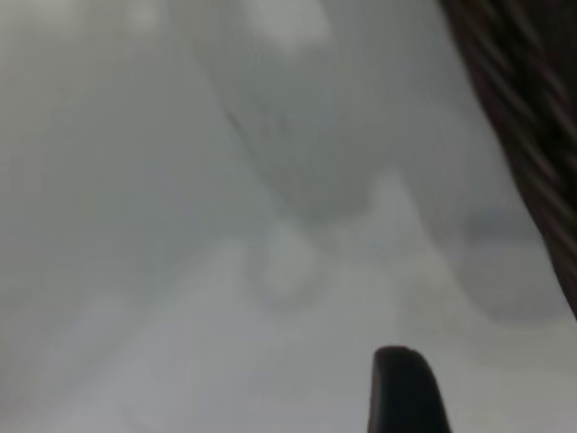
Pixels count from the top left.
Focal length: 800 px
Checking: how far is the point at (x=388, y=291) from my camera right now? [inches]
11.2in
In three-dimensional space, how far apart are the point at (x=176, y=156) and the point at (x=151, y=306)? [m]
0.052m
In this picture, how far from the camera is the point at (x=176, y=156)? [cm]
25.5cm
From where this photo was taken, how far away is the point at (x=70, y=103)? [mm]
243mm
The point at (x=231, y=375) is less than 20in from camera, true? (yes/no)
yes
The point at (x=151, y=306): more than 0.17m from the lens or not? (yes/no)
yes
